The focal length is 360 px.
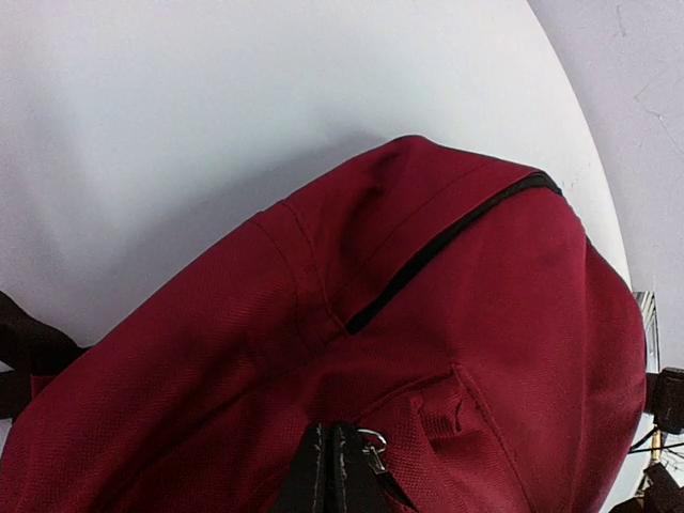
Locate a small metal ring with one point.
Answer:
(373, 438)

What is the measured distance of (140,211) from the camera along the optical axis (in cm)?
16.9

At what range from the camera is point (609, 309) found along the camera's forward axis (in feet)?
0.609

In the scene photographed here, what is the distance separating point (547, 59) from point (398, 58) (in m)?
0.291

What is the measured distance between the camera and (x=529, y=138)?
1.095 ft

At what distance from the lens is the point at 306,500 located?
58 millimetres

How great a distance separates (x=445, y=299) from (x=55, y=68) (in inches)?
9.50

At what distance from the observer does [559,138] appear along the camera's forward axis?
0.370 m

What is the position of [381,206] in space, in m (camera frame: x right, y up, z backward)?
(0.024, 0.021, -0.179)

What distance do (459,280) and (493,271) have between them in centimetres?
2.0

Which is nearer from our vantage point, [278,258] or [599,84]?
[278,258]

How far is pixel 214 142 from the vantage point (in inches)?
7.45

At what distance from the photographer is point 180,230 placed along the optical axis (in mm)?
178

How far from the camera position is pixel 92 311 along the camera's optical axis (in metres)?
0.154

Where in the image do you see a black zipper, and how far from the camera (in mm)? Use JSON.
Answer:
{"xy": [409, 270], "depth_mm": 161}

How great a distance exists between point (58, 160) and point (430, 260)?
0.195 meters

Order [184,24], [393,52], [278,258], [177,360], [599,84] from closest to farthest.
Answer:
[177,360] < [278,258] < [184,24] < [393,52] < [599,84]

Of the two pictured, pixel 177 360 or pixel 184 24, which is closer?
pixel 177 360

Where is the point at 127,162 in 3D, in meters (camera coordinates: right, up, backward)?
(-0.108, 0.046, -0.167)
